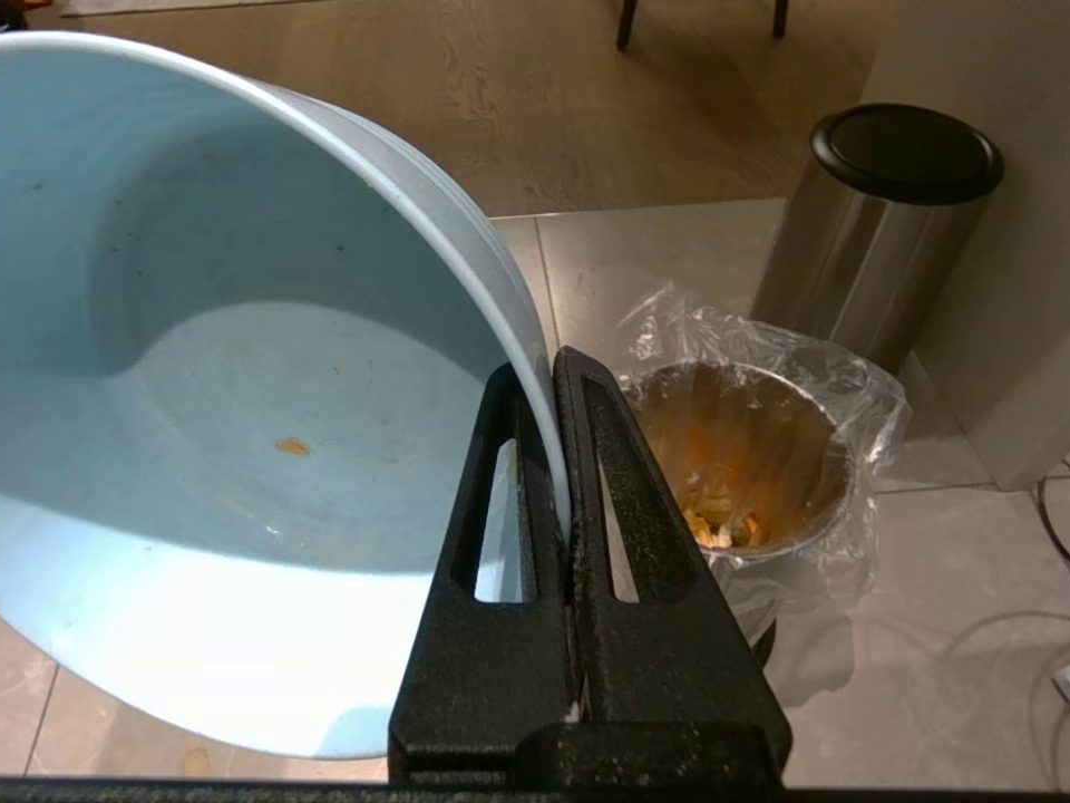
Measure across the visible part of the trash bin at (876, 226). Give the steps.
Real size ≈ 19.1 cm
Opposite edges: (793, 194), (955, 257)
Apparent size = √((955 − 793)² + (257 − 194)²) = 174 px
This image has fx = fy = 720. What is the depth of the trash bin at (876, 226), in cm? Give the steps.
Distance = focal length × real size ÷ apparent size = 720 × 19.1 ÷ 174 = 79.0 cm
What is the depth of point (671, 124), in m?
1.45
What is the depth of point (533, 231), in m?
1.23
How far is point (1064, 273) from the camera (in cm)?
74.8
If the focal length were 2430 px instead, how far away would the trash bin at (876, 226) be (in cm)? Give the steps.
Distance = focal length × real size ÷ apparent size = 2430 × 19.1 ÷ 174 = 266.7 cm
